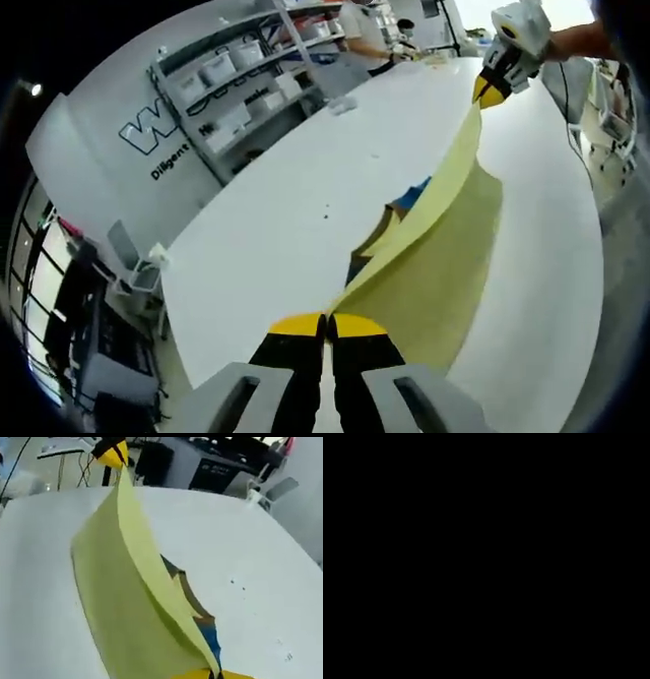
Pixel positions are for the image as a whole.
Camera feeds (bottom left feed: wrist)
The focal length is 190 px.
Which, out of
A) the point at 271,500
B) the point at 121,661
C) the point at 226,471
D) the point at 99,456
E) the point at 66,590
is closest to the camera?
the point at 121,661

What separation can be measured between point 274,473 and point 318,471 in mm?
628

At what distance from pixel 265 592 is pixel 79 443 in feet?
1.73

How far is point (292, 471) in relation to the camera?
73.47 inches

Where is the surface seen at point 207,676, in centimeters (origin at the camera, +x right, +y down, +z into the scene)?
(2.2, 6.5, 8.8)

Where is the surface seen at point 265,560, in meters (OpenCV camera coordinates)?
(0.330, 0.004, 0.547)

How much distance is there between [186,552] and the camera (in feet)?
1.55

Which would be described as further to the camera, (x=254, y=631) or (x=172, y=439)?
(x=172, y=439)

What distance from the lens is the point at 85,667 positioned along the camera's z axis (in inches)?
9.14

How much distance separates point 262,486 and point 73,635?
108.57 inches

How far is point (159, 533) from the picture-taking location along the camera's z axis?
50.1 cm

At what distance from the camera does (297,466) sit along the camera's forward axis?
1.78 meters

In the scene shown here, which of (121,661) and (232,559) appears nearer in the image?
(121,661)

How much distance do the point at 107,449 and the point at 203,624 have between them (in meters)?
0.35

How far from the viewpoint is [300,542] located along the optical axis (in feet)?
6.81

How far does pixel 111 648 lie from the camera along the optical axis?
0.784ft

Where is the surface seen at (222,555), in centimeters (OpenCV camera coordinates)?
(16.5, -1.0, 50.4)

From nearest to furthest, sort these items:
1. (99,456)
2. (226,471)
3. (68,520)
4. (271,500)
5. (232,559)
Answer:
(99,456) < (68,520) < (232,559) < (271,500) < (226,471)

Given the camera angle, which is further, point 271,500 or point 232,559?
point 271,500

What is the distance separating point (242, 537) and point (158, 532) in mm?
301

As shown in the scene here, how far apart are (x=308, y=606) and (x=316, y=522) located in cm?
213.7

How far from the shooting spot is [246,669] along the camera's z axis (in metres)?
0.28

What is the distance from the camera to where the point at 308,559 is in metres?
0.69
